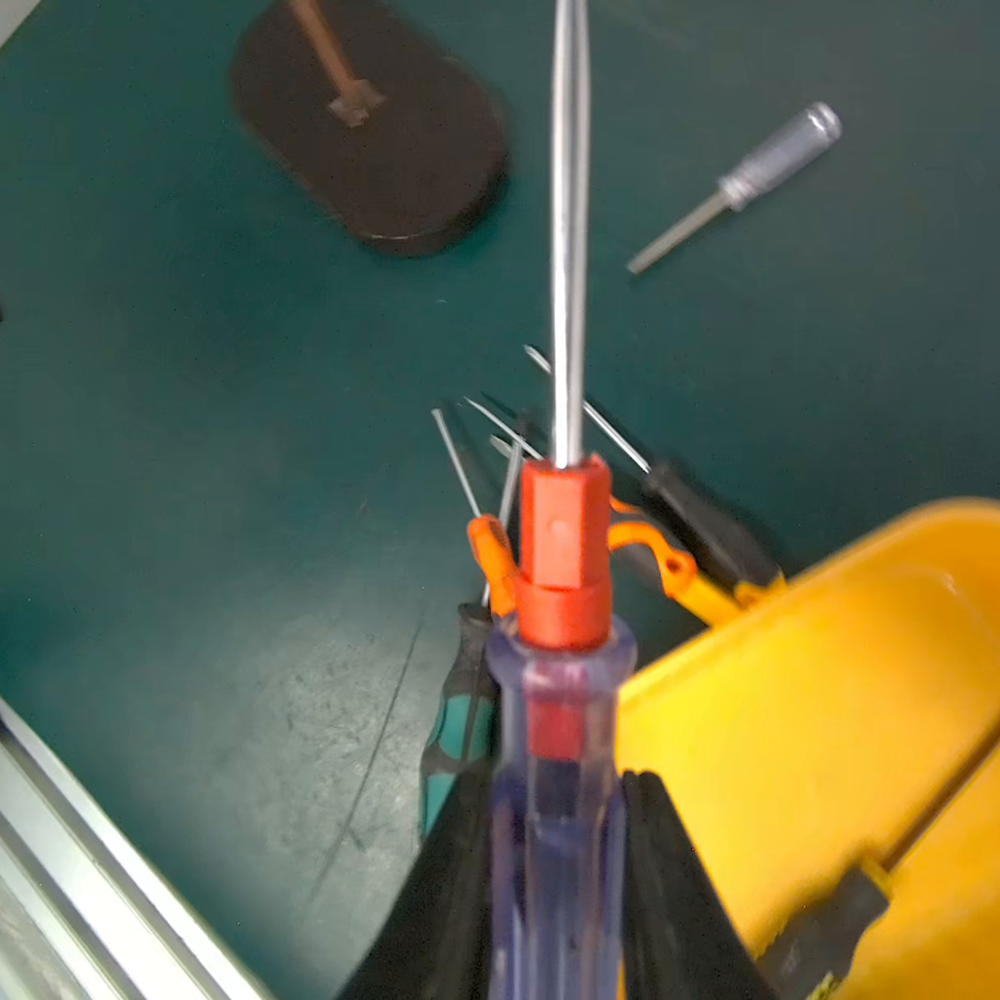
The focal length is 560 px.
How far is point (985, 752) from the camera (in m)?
0.263
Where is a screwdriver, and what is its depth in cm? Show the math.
Location: (813, 130)
Edge pixels: (637, 274), (834, 113)
Apparent span = √((834 - 637)² + (274 - 113)²) = 254 px
Real span ≈ 15.7 cm
Distance = focal length · real span / apparent span = 560 · 15.7 / 254 = 34.6 cm
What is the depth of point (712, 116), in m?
0.369
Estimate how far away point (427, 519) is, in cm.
32.9
